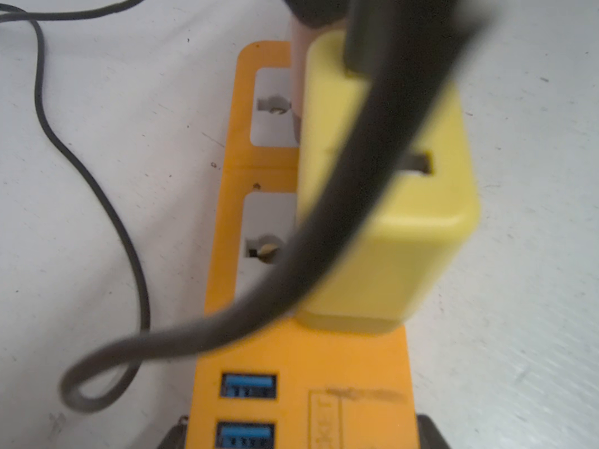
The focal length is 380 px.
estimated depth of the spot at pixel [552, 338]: 14 centimeters.
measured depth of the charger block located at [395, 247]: 7 centimeters.
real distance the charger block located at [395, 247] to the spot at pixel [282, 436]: 5 centimeters.
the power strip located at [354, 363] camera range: 10 centimeters.
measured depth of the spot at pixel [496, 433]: 13 centimeters.
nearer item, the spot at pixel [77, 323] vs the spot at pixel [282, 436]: The spot at pixel [282, 436].
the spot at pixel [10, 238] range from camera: 13 centimeters.
